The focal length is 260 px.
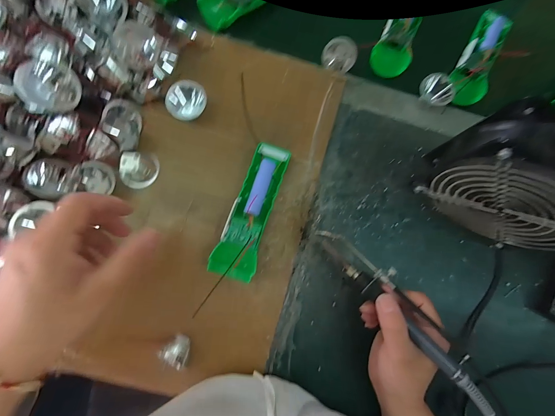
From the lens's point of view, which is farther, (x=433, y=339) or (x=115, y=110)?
(x=115, y=110)

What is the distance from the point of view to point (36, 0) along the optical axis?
27.3 centimetres

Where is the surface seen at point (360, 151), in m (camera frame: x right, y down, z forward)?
(0.107, -0.073, 0.337)

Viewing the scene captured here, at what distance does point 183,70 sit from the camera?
33.6cm

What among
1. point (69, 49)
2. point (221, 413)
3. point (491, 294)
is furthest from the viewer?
point (491, 294)

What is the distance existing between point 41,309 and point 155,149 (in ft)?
0.688

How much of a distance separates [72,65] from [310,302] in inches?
14.41

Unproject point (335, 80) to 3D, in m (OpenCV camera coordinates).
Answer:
(0.076, -0.165, 0.337)

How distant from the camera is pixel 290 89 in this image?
1.106ft

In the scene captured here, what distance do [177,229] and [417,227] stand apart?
0.298 meters

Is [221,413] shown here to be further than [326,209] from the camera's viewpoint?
No

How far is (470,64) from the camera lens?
0.331 m

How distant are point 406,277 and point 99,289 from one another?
0.316 meters

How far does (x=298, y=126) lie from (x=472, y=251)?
26.9 cm

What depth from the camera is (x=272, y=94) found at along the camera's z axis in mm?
336

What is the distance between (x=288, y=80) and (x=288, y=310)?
0.289 m

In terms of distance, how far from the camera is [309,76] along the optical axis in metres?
0.336

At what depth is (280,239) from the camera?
1.038 ft

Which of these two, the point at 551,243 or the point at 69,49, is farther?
the point at 69,49

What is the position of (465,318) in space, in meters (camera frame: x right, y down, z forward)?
(0.228, 0.135, 0.311)

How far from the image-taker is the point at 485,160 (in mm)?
218

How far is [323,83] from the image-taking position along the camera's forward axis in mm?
336

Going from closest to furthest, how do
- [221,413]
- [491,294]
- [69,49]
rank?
[221,413] < [69,49] < [491,294]
